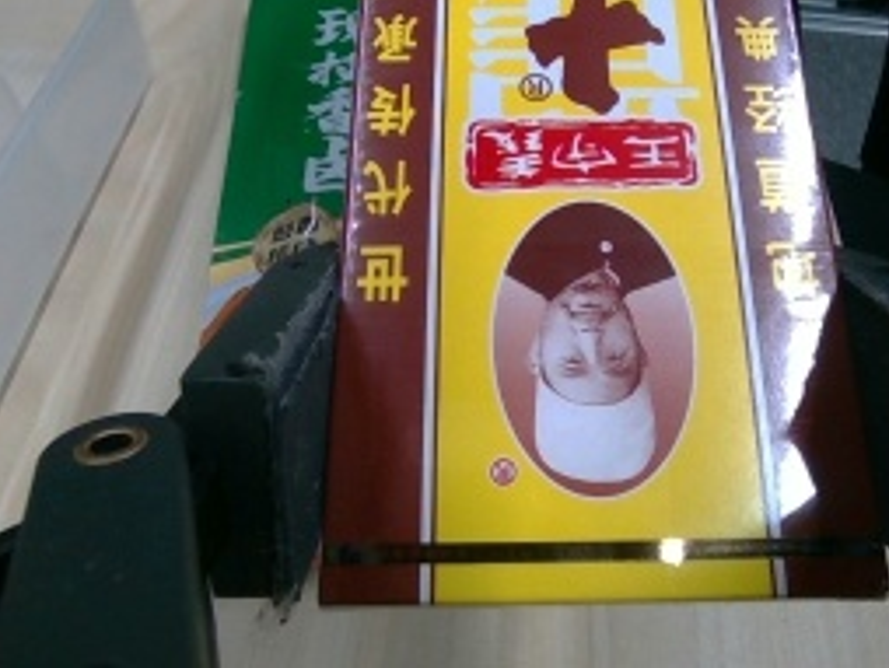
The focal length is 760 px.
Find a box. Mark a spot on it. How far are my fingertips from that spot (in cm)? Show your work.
Where the fingertips would meet: at (583, 292), depth ≈ 11.2 cm
Box: at (600, 442), depth ≈ 7.4 cm
Forward = object depth - fingertip depth = 7.4 - 11.2 = -3.8 cm
Right of the fingertips ≈ -0.2 cm
Down from the fingertips ≈ 1.2 cm
Distance = √(forward² + right² + down²) = √((-3.8)² + (-0.2)² + 1.2²) = 4.0 cm
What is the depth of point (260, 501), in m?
0.064
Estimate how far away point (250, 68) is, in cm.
27.3
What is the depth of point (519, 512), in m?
0.071
